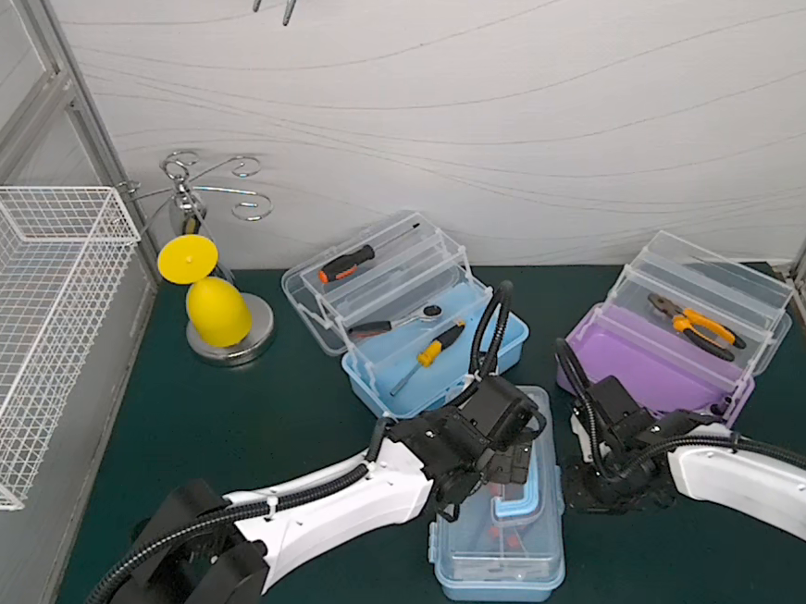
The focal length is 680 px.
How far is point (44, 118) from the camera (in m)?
0.870
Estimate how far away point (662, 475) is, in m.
0.657
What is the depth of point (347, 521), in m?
0.520
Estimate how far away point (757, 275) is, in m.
1.076
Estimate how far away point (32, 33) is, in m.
0.889
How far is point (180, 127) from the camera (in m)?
1.025
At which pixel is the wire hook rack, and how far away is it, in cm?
(182, 192), 91.7 cm
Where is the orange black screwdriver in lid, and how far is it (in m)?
(343, 267), 1.030 m
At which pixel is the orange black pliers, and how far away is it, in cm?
(705, 332), 106.6 cm
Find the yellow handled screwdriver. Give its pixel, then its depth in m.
(428, 355), 1.091 m
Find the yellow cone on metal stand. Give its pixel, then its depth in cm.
(226, 325), 97.1 cm
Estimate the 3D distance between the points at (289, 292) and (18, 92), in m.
0.436
